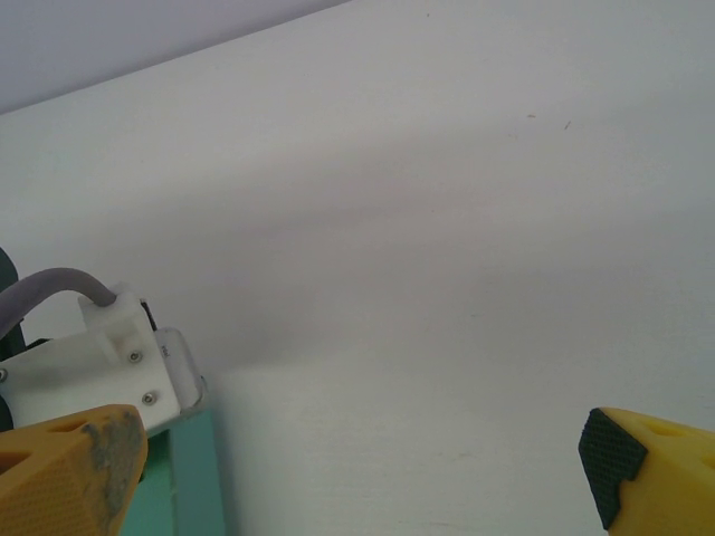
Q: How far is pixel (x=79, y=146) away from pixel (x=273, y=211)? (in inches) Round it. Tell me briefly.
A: About 13 inches.
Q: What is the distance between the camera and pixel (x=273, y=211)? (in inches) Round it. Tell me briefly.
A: 14 inches, roughly.
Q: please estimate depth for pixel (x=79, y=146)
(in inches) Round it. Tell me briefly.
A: Estimated at 21 inches.
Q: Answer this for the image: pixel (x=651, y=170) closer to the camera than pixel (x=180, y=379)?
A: no
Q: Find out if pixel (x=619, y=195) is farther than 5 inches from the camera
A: yes
